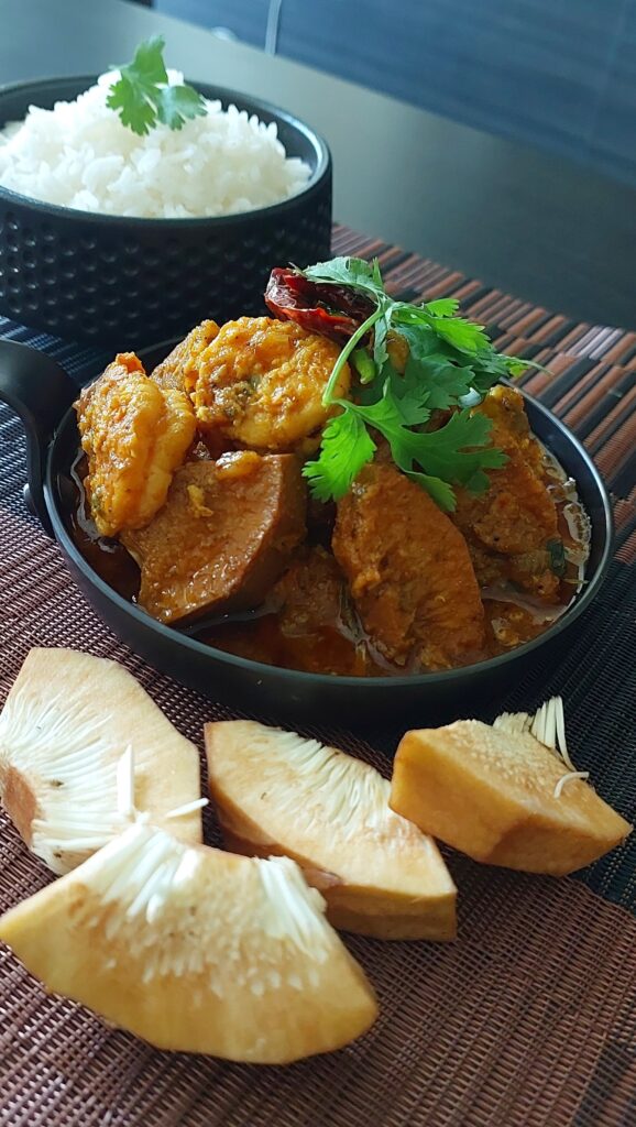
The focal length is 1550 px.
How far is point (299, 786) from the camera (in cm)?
41.4
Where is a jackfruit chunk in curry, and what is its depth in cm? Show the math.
Pixel: (512, 506)
Edges: (503, 386), (521, 588)
Size in pixels = √((521 − 503)² + (588 − 386)²) = 203 px
Physical size ≈ 6.0 cm
Depth = focal length × physical size ÷ size in pixels = 1550 × 6.0 ÷ 203 = 45.8 cm
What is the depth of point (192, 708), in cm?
45.5
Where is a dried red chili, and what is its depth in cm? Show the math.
Pixel: (316, 304)
Edges: (267, 287), (364, 320)
Size in pixels = √((364 − 267)² + (320 − 287)²) = 102 px
Physical size ≈ 3.1 cm
Depth = focal length × physical size ÷ size in pixels = 1550 × 3.1 ÷ 102 = 47.1 cm
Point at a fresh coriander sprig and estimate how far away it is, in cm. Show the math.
Pixel: (409, 393)
Edges: (375, 263), (443, 509)
Size in pixels = √((443 − 375)² + (509 − 263)²) = 255 px
Physical size ≈ 7.3 cm
Depth = focal length × physical size ÷ size in pixels = 1550 × 7.3 ÷ 255 = 44.4 cm
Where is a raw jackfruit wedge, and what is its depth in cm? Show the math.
Pixel: (329, 829)
Edges: (206, 730), (453, 930)
Size in pixels = √((453 − 206)² + (930 − 730)²) = 318 px
Physical size ≈ 8.3 cm
Depth = focal length × physical size ÷ size in pixels = 1550 × 8.3 ÷ 318 = 40.5 cm
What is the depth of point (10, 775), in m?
0.41
